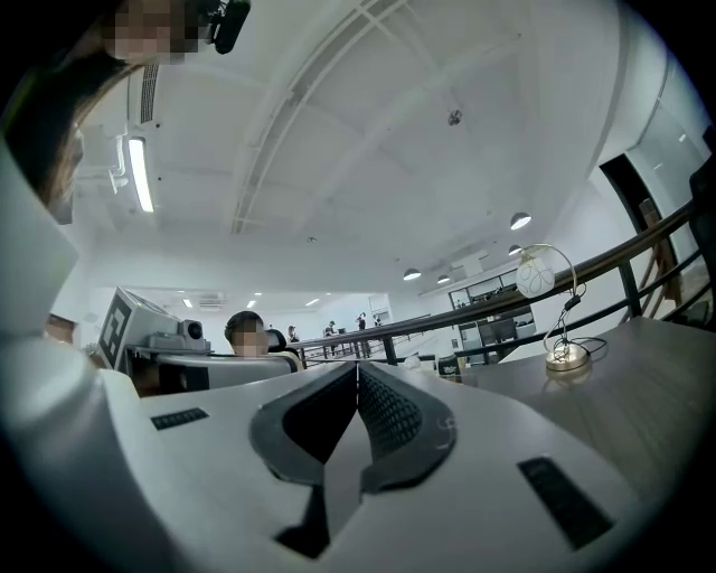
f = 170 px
Please compare the spot at pixel 464,198 and the spot at pixel 298,182 and say which is nearer to the camera. Tell me briefly.
Answer: The spot at pixel 298,182 sits closer.
How far does the spot at pixel 291,247 sit from the spot at pixel 464,198? Tell me briefly.
Answer: About 13.8 feet.
hey which is further back, the spot at pixel 279,175 or the spot at pixel 333,231
Tell me briefly.
Answer: The more distant is the spot at pixel 333,231.
For this image, determine the depth of the spot at pixel 291,247. Tell me briefly.
Answer: Roughly 12.3 feet.
Measure how much further back the spot at pixel 371,193 is relative to the spot at pixel 511,304. Tell me briefly.
Answer: By about 8.1 feet.
